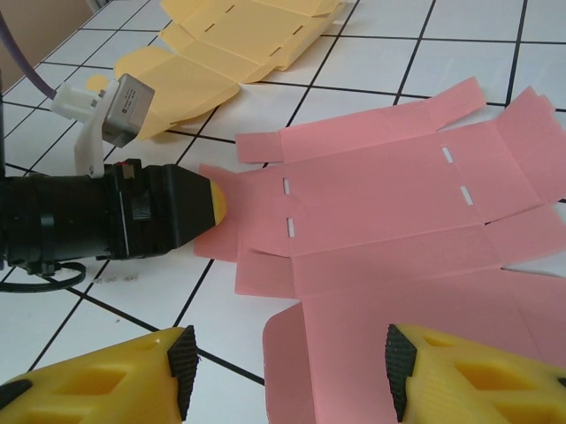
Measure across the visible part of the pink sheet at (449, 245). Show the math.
Real size ≈ 23.2 cm
Edge pixels: (252, 294), (558, 219)
Size in pixels = √((558 − 252)² + (294 − 219)²) = 315 px
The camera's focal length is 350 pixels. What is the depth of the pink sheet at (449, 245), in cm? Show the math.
Depth = focal length × real size / size in pixels = 350 × 23.2 / 315 = 25.8 cm
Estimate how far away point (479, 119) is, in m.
0.32
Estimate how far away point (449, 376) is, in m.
0.06
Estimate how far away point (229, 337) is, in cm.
25.8
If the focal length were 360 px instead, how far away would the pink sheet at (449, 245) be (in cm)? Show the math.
Depth = focal length × real size / size in pixels = 360 × 23.2 / 315 = 26.5 cm
